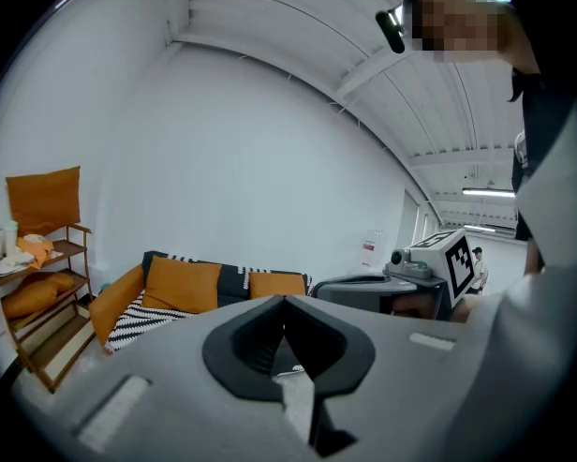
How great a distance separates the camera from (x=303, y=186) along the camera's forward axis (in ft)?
4.568

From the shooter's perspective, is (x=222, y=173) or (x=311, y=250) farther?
(x=311, y=250)

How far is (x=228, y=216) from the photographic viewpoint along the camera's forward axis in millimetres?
1125

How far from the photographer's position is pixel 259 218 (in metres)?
1.246

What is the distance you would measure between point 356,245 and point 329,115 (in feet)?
5.704

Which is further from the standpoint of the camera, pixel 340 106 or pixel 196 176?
pixel 340 106

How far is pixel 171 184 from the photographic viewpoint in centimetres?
88.2

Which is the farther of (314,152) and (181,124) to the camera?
(314,152)

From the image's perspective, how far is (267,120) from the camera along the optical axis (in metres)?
1.124

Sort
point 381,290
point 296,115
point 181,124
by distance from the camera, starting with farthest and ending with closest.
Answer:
point 296,115 > point 181,124 > point 381,290

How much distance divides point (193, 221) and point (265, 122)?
111.5cm

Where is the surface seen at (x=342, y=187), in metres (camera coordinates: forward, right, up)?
(1.620, 0.659, 0.524)

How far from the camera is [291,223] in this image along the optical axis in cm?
138.9

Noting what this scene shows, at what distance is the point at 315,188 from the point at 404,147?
6.864 ft

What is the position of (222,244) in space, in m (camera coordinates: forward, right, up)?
(1.133, -0.563, -0.115)

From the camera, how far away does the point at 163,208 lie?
0.881 metres

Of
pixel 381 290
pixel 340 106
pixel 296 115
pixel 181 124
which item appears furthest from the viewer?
pixel 340 106

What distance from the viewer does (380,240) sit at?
62.72 inches

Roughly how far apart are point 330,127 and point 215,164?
137.8cm

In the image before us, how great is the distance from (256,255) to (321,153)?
1297 mm

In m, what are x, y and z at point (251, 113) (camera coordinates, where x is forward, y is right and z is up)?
(1.048, -0.338, 1.087)

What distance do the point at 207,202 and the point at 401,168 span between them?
337.7cm

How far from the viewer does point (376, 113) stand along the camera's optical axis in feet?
4.654
